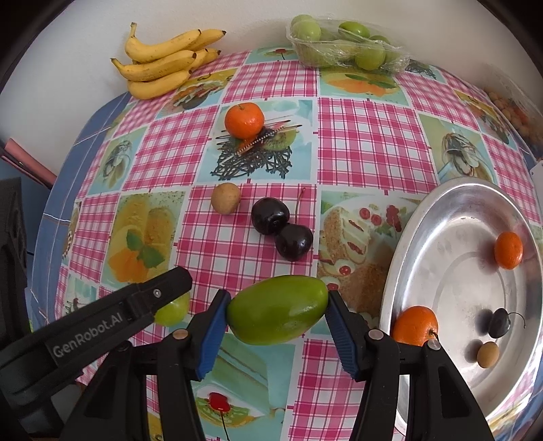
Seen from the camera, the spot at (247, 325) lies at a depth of 3.9 in.
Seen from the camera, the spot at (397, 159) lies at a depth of 6.6 in.
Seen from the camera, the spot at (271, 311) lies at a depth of 3.8 in.
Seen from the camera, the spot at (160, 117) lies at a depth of 9.8 in.
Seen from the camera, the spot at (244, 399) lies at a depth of 5.2 in.
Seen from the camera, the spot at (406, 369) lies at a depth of 2.4 in.
